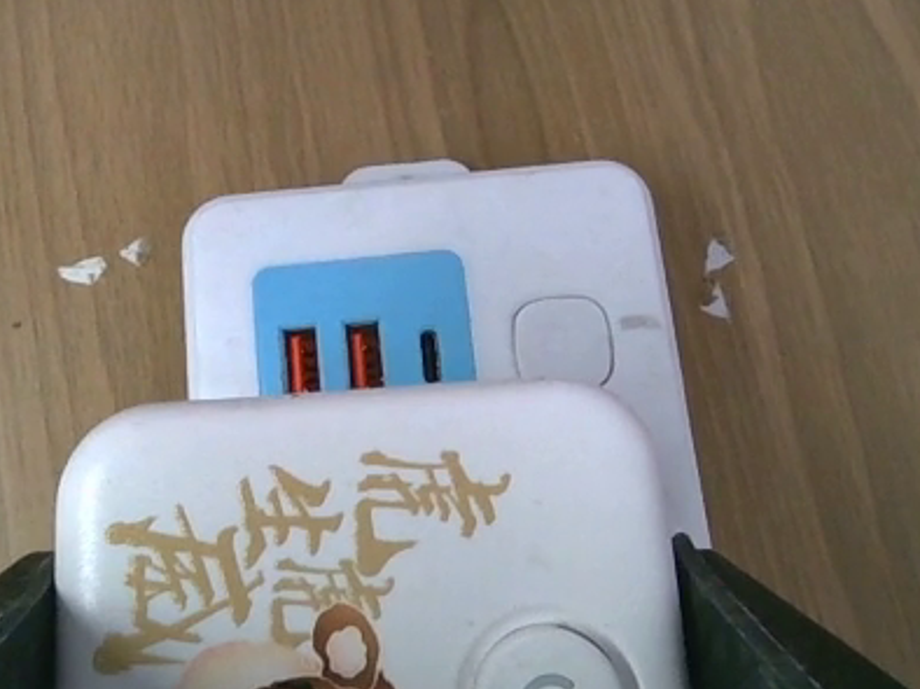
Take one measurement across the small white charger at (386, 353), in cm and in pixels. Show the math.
True size ≈ 7.7 cm
Endpoints: (187, 353), (678, 353)
Apparent size = 678 − 187 = 491 px
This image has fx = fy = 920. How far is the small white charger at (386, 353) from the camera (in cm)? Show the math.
Depth = focal length × true size ÷ apparent size = 920 × 7.7 ÷ 491 = 14.4 cm
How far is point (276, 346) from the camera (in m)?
0.14
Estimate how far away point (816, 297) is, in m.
0.17
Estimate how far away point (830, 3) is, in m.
0.19
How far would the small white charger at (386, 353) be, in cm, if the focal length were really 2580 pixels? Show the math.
Depth = focal length × true size ÷ apparent size = 2580 × 7.7 ÷ 491 = 40.5 cm
